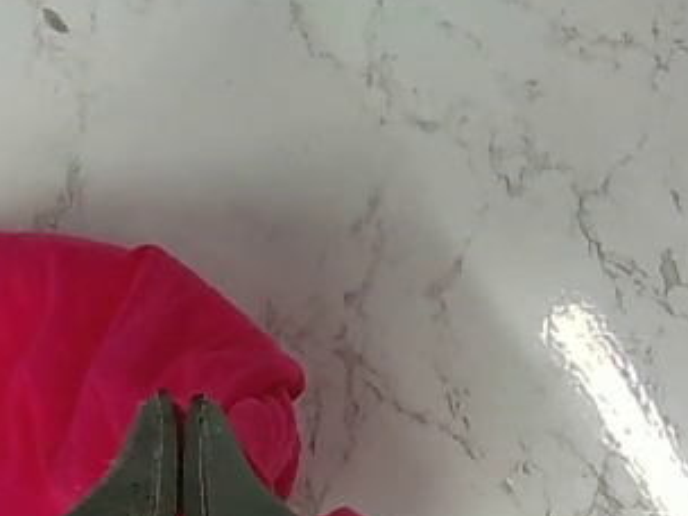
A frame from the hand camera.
Depth reading at the spot at pixel <261, 279>?
30.6 cm.
How far off is the spot at pixel <91, 372> from whoever took this picture?
27.5 cm.
Please give distance of the spot at pixel <261, 279> from the spot at pixel <98, 238>.
6.3 cm.
